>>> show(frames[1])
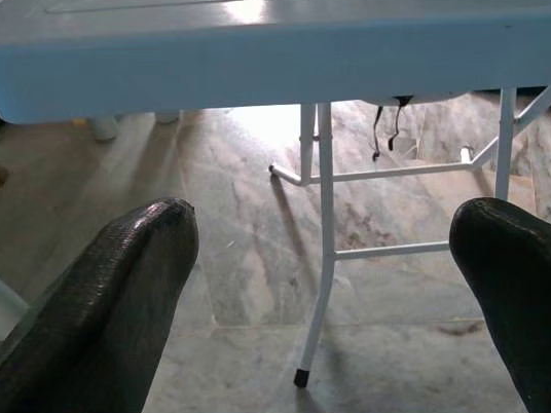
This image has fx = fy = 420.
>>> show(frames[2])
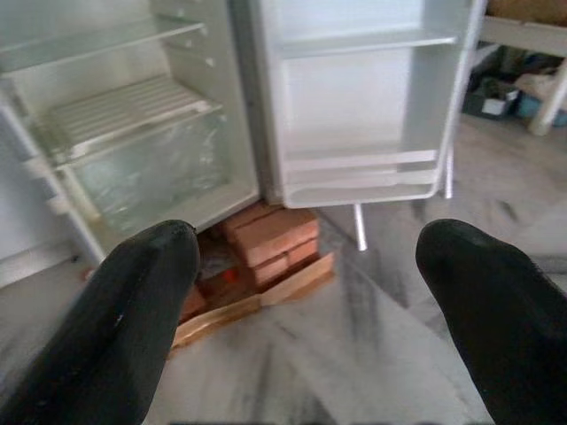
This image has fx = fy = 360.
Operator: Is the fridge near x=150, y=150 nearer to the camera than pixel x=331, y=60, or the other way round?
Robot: pixel x=331, y=60
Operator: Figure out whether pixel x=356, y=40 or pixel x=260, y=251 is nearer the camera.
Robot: pixel x=356, y=40
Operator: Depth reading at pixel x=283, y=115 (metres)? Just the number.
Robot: 0.693
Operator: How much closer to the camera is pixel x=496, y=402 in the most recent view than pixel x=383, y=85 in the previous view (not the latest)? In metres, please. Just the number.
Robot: 0.134
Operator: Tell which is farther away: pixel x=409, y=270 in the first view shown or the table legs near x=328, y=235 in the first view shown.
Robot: pixel x=409, y=270 in the first view shown
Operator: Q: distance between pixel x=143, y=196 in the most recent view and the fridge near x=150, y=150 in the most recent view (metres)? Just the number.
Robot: 0.112
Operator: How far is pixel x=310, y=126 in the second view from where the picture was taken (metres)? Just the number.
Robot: 0.780
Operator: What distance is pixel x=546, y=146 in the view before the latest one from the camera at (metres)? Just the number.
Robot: 1.205
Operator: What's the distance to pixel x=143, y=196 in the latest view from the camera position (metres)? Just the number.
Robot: 0.825
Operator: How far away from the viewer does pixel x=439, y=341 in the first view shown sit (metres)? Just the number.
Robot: 0.850
